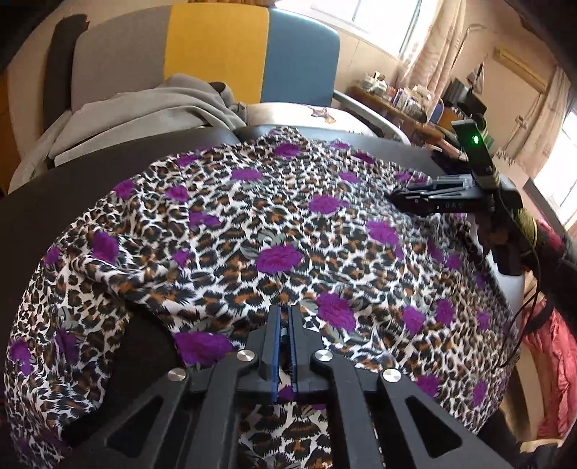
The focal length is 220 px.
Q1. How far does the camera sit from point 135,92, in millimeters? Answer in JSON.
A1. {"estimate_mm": 408}

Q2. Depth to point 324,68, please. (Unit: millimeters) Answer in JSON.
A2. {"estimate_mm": 717}

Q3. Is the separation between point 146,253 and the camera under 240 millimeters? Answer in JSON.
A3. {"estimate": true}

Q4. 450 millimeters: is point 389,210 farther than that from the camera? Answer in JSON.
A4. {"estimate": false}

